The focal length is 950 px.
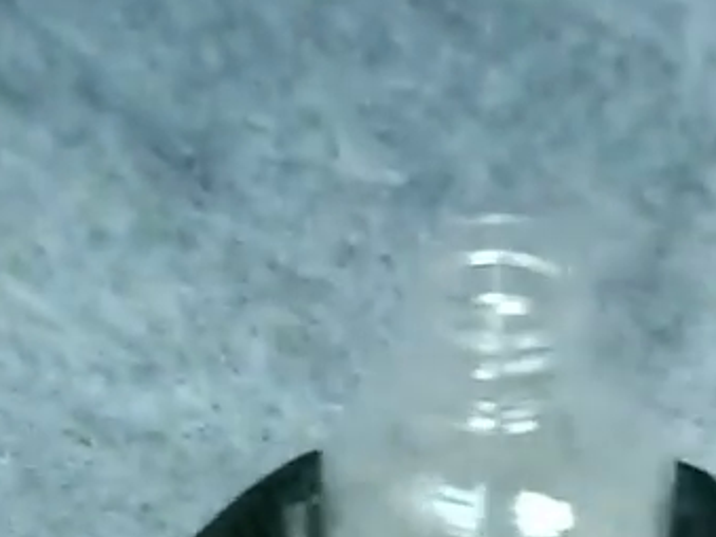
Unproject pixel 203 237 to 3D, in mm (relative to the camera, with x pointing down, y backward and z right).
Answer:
(-4, -130, -20)

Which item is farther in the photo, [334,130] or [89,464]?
[89,464]

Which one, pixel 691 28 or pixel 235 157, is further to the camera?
pixel 235 157

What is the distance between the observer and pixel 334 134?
0.116 meters

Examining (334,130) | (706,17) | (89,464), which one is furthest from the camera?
(89,464)

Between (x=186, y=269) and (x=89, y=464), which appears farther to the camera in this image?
(x=89, y=464)

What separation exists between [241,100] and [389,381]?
0.041m

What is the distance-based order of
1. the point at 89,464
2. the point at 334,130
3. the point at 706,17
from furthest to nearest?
the point at 89,464 → the point at 334,130 → the point at 706,17

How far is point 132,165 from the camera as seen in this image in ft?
0.416

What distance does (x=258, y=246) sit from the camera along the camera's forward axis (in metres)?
0.128

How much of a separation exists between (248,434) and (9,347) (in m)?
0.038

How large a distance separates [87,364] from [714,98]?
99mm

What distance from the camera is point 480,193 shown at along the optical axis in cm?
11.4

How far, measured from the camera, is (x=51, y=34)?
12.0 centimetres

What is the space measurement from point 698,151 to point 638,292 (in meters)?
0.020

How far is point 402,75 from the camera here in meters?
0.109

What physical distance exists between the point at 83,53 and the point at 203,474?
0.227 ft

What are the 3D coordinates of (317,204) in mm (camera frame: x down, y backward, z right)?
(-8, -122, -5)

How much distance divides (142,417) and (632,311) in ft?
0.258

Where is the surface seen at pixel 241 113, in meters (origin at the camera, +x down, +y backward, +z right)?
(-0.018, -0.118, -0.014)

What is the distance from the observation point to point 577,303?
0.115m

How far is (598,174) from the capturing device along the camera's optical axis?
0.108m

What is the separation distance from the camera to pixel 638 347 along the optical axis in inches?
4.63
